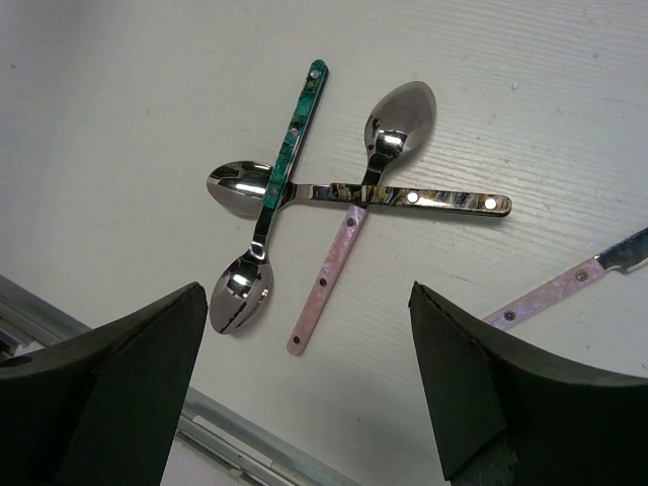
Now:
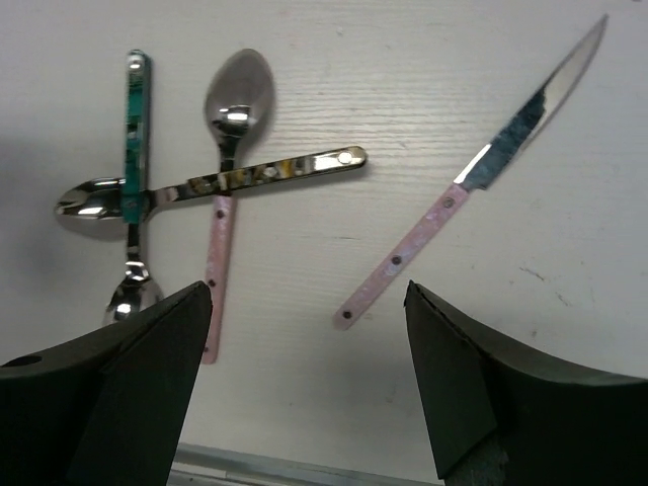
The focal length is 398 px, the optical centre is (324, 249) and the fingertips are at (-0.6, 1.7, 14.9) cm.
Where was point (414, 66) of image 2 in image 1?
[582, 135]
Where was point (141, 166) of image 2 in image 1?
[291, 160]
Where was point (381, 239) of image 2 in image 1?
[498, 291]
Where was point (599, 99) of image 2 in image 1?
out of view
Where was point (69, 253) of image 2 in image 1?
[207, 218]
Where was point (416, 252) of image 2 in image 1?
[531, 314]
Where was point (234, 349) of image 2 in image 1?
[321, 349]
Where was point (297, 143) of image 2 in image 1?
[441, 177]
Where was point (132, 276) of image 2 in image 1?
[252, 254]
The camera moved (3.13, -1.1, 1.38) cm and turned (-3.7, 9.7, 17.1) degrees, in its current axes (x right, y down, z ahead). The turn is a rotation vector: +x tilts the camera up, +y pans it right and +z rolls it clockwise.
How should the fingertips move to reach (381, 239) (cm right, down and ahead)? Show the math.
Match in image 1: (498, 291)
Lens distortion: small
Without the rotation = (498, 291) rotated by (3.7, -9.7, -17.1) degrees = (424, 224)
Shift in x = 424 - 381 = 43 px
Pixels from centre = 424 - 324 = 100 px
Depth = (focal length · move right - pixels from centre · move ahead) / shift = (398 · 3.13 - 100 · 1.38) / 43 = (1245.74 - 138) / 43 = 1107.74 / 43 = 25.8 cm
Right of the camera = (x - centre x) · depth / focal length = (381 - 324) · 25.8 / 398 = 3.7 cm
Down from the camera = (y - centre y) · depth / focal length = (239 - 249) · 25.8 / 398 = -0.6 cm
From the fingertips = (right, down, depth) - fingertips = (3.7, -0.6, 25.8) - (-0.6, 1.7, 14.9) = (4.3, -2.3, 10.9) cm
Between the fingers? no
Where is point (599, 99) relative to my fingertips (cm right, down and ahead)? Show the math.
Match in image 1: out of view, so can't triangulate
Estimated depth ≈ 22.3 cm
Right of the camera ≈ 15.7 cm
Down from the camera ≈ -8.5 cm
From the fingertips = (right, down, depth) - fingertips = (15.7, -8.5, 22.3) - (-0.6, 1.7, 14.9) = (16.3, -10.2, 7.4) cm
Between the fingers? no
